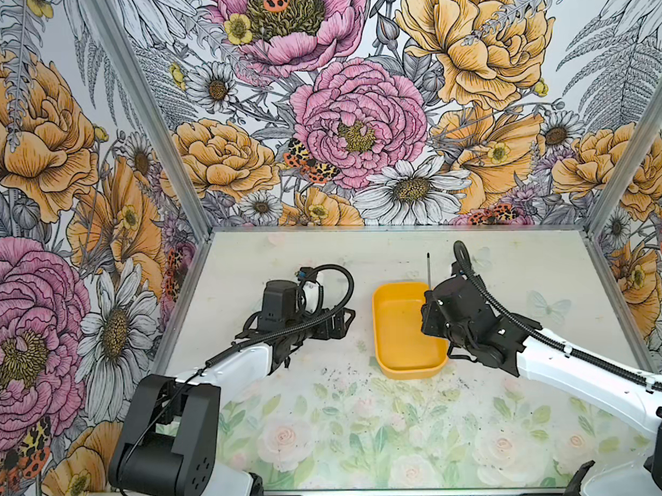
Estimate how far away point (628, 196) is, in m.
1.117
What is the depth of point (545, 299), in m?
1.074
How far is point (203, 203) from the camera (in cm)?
120.9
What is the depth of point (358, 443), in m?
0.841
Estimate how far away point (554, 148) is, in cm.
107.3
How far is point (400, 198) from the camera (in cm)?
119.6
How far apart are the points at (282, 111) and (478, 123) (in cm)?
48.3
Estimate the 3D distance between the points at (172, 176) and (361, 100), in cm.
54.7
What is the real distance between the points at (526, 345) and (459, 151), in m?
0.659
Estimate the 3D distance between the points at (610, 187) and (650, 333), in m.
0.410
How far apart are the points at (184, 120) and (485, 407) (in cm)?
98.5
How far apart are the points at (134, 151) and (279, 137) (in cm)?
33.0
